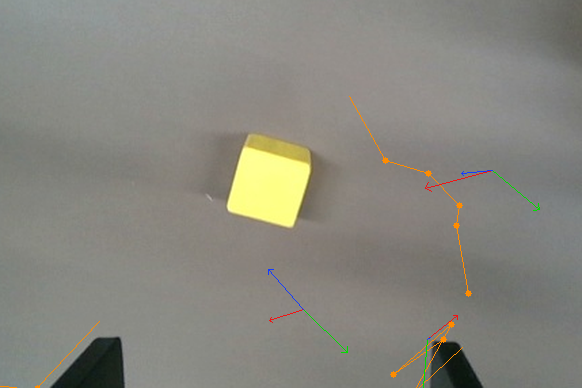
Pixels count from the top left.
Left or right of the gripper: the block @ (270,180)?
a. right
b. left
b
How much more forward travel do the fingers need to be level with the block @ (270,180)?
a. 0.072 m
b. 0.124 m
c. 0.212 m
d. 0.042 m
c
